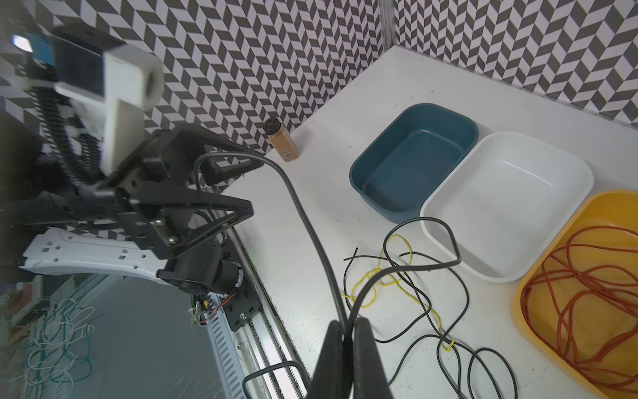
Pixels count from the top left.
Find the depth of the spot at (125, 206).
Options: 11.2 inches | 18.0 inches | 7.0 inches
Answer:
7.0 inches
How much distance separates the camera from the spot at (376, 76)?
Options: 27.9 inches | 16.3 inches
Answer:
27.9 inches
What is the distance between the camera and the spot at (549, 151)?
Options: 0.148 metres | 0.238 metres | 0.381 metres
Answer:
0.381 metres
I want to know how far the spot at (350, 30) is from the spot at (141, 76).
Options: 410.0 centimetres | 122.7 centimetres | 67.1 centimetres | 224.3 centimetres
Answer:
67.1 centimetres
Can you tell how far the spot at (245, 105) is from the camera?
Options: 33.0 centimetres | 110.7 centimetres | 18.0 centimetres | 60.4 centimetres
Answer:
60.4 centimetres
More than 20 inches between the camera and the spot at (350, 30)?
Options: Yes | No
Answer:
Yes
